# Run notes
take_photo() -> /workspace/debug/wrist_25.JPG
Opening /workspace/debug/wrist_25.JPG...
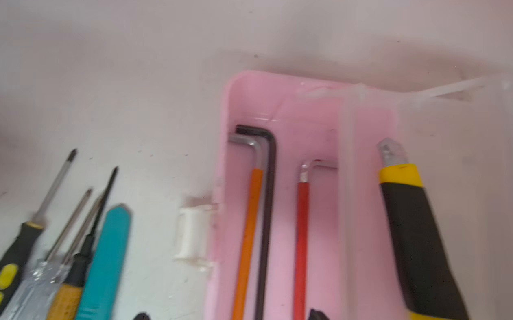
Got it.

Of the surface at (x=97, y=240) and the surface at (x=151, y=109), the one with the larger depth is the surface at (x=151, y=109).
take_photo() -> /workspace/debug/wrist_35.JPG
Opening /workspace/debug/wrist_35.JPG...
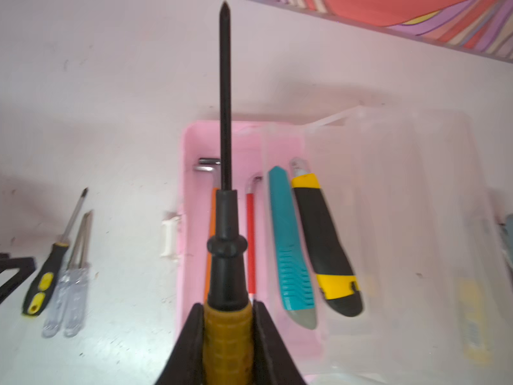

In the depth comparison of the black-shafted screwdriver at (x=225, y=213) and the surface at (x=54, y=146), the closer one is the black-shafted screwdriver at (x=225, y=213).
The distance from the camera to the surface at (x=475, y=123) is 44.0 centimeters.
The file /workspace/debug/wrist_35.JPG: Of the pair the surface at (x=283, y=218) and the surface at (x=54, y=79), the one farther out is the surface at (x=54, y=79).
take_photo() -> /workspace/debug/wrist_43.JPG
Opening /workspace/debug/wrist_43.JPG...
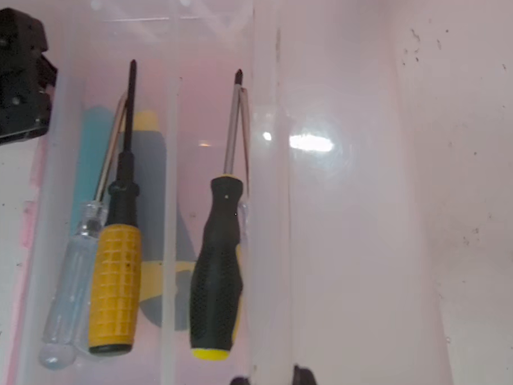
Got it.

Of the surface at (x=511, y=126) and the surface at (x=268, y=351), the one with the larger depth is the surface at (x=511, y=126).
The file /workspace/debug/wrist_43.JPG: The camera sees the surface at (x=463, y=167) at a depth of 36.7 centimeters.
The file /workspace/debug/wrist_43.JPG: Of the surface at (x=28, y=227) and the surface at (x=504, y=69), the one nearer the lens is the surface at (x=28, y=227).
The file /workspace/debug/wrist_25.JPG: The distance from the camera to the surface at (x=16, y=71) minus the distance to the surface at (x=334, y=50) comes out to -8.4 centimeters.
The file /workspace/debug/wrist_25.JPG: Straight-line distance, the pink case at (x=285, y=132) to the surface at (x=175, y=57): 14.8 centimeters.
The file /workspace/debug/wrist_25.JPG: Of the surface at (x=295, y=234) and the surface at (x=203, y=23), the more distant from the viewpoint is the surface at (x=203, y=23).
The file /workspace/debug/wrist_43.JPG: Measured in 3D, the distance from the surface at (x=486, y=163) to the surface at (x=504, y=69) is 11.4 centimeters.
